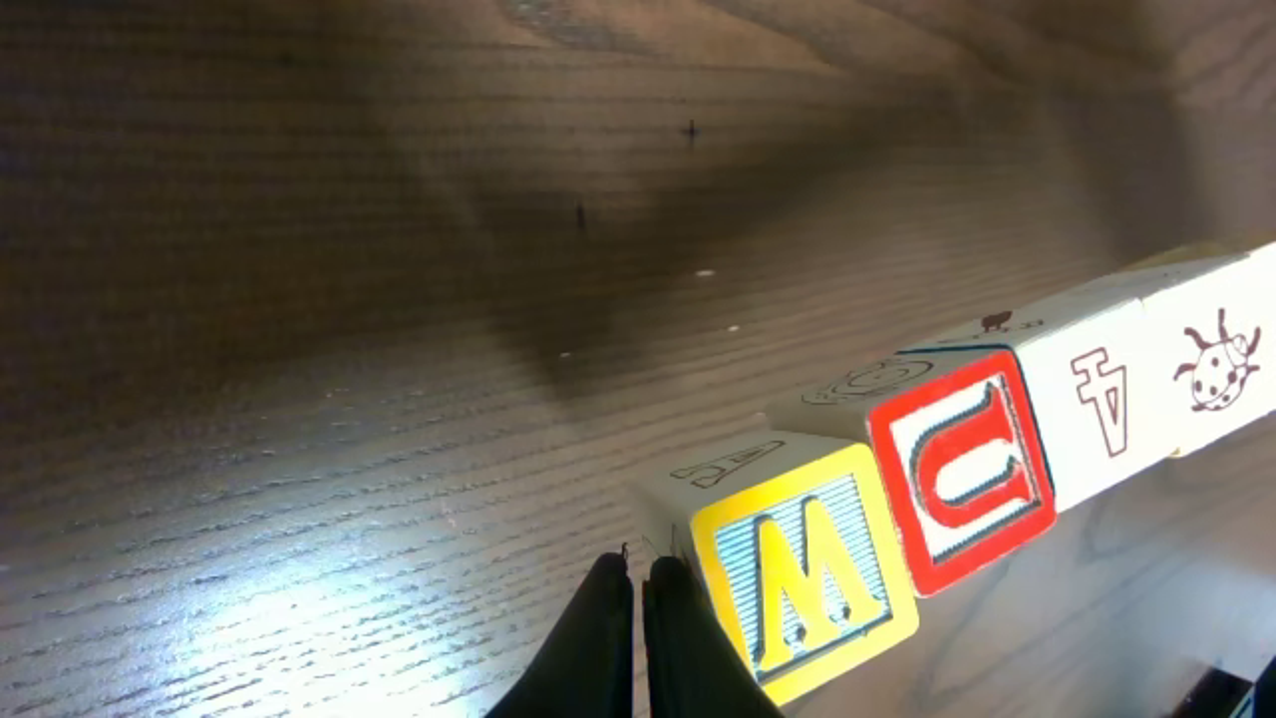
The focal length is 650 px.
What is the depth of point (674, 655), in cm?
6.5
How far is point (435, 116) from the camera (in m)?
0.131
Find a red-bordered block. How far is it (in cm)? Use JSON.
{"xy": [954, 429], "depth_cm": 10.1}
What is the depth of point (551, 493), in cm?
15.4
